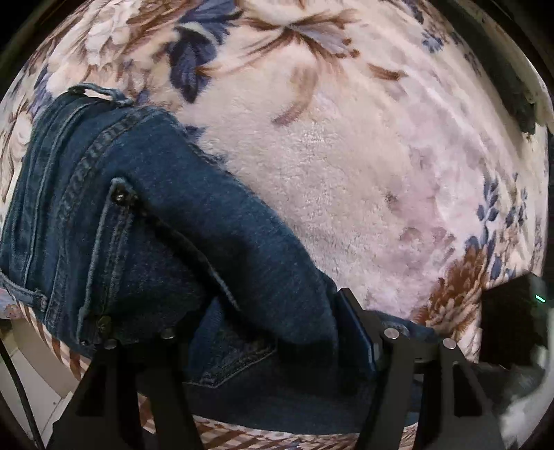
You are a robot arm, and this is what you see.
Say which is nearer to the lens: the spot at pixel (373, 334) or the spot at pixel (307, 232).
spot at pixel (373, 334)
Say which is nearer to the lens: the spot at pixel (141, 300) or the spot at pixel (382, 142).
spot at pixel (141, 300)
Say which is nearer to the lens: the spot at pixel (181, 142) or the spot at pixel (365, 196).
spot at pixel (181, 142)
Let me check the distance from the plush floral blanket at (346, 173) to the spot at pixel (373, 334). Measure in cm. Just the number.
8.8
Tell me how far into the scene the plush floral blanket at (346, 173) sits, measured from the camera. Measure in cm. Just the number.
11.7
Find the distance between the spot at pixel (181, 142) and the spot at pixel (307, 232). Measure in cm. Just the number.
8.1
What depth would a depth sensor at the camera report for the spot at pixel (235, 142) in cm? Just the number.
10.7
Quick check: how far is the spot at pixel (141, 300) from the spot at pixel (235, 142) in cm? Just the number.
9.9
